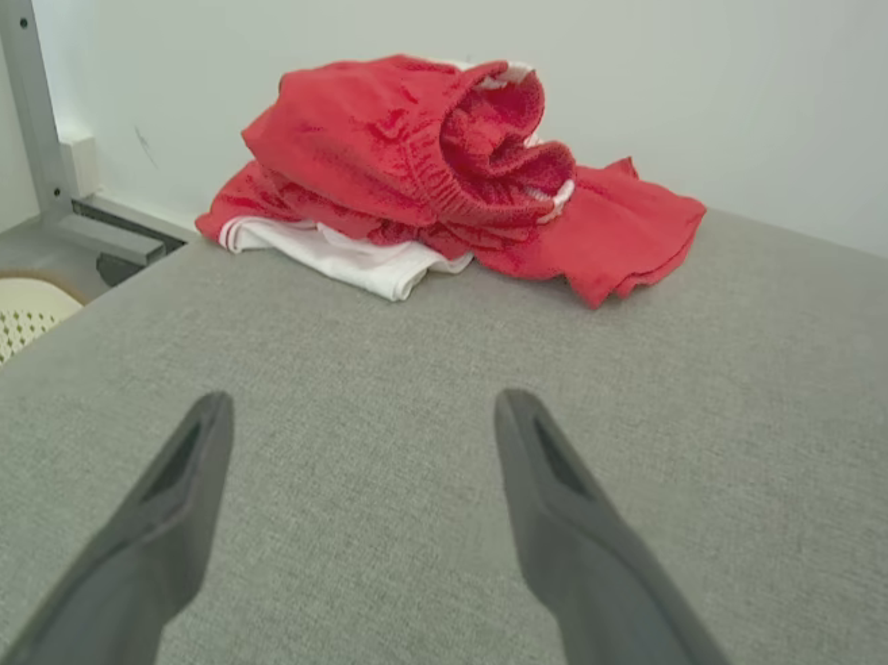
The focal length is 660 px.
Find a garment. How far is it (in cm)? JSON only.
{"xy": [400, 152], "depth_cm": 31.8}
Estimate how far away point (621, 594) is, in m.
0.071
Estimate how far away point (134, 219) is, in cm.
101.0
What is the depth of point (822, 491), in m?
0.251
